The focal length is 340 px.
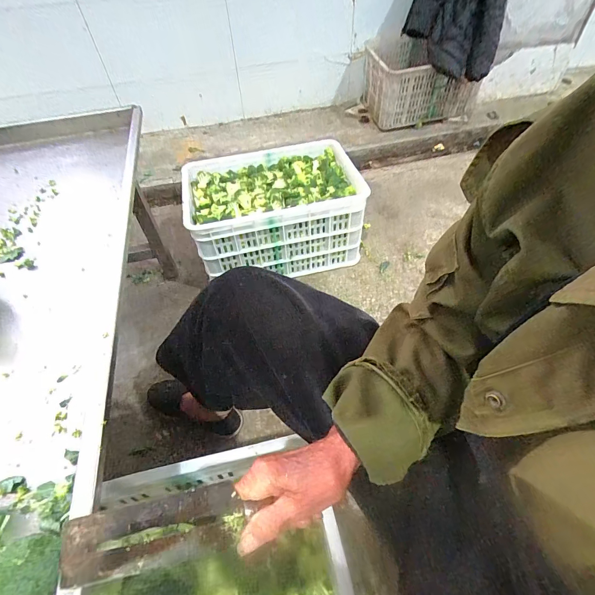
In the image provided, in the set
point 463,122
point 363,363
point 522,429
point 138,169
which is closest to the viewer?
point 522,429

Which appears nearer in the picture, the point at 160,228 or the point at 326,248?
the point at 326,248

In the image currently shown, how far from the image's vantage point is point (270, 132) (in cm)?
167.8

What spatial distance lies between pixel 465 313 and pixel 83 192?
2.627ft

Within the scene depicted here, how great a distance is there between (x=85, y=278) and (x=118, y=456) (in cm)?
40.2

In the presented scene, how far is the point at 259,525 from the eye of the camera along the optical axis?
30.4 centimetres

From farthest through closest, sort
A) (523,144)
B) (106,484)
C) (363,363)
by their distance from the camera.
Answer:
(106,484), (363,363), (523,144)

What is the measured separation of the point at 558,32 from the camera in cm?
149.8

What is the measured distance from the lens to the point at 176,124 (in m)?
1.535

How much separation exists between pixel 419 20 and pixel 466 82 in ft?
1.150

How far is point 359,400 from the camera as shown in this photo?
34.0cm

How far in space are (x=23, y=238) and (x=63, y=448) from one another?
452 millimetres

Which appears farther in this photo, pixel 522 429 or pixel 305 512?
pixel 305 512

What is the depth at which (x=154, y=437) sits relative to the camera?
0.761 m

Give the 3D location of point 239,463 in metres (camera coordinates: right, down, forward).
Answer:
(-0.087, 0.249, 0.502)

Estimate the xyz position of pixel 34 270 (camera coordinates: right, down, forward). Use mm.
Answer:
(-465, -48, 594)

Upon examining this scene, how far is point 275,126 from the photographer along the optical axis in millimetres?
1676

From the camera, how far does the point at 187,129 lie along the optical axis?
1532 mm

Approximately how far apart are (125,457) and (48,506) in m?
0.407

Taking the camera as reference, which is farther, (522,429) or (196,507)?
(196,507)

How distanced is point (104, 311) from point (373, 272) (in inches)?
32.41

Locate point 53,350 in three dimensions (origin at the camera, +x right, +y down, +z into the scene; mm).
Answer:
(-355, 77, 488)

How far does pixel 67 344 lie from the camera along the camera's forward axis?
19.35 inches
